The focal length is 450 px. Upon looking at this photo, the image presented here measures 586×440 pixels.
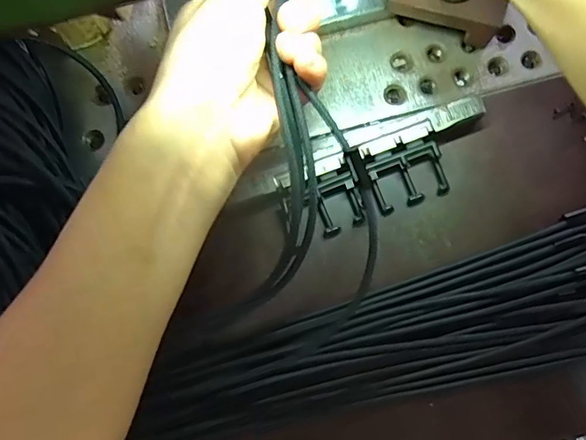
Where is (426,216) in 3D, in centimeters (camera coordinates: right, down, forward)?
(8.8, -0.2, 30.1)

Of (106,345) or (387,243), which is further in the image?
(387,243)

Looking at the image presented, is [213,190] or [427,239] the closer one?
[213,190]

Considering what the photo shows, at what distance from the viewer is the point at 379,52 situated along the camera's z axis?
1.039 ft

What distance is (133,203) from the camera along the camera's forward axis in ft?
0.618

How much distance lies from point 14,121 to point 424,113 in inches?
9.76

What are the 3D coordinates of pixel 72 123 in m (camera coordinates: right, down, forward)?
(-0.148, -0.065, 0.305)

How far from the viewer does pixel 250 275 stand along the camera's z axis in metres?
0.296

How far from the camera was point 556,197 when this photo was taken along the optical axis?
0.297m

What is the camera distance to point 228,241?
0.963ft

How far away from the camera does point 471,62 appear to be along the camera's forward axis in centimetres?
31.4

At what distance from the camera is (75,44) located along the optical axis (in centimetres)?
31.4

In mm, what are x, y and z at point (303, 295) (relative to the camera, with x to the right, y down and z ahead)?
(7, 50, 300)

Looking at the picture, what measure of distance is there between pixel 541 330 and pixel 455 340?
57 millimetres

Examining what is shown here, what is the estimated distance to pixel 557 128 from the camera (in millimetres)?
302

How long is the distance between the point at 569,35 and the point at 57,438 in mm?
280

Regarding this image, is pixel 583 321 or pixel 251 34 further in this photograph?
pixel 583 321

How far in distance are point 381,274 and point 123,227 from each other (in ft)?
0.566

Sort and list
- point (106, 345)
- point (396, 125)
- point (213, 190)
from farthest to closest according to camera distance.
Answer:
point (396, 125) > point (213, 190) > point (106, 345)

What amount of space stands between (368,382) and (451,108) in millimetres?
189

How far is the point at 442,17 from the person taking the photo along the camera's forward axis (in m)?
0.295

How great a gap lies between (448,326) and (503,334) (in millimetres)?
38

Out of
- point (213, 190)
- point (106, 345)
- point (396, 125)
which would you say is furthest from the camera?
point (396, 125)
